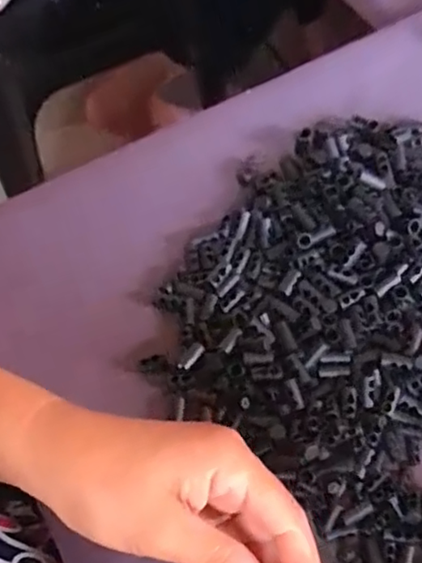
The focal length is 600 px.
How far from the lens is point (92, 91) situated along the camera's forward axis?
896mm

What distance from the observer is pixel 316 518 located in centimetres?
30.6

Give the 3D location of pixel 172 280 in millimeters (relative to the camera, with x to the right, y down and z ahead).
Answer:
(-23, 2, 380)

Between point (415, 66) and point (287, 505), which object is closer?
point (287, 505)

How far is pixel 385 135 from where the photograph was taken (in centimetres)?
40.9

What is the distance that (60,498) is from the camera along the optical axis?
0.779ft

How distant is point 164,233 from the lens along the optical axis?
0.41 meters

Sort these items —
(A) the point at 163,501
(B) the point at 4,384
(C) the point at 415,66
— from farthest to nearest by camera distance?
(C) the point at 415,66 > (B) the point at 4,384 > (A) the point at 163,501

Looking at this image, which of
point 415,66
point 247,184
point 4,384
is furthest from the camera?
point 415,66

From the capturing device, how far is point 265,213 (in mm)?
392

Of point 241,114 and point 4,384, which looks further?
point 241,114

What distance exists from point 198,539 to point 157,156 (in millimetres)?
266

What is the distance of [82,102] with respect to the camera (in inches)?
35.30

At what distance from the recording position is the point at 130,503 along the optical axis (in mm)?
227

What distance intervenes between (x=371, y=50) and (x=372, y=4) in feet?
0.38

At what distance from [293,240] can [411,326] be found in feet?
0.29

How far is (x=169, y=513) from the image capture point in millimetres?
228

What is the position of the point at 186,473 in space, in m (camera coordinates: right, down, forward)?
(-0.010, 0.078, 0.235)

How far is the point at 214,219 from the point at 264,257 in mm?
44

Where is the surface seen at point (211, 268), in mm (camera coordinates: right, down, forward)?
(1, -5, 379)

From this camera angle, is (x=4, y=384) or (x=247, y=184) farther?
(x=247, y=184)

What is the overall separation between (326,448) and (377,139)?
204mm

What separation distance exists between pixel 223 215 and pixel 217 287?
55 mm
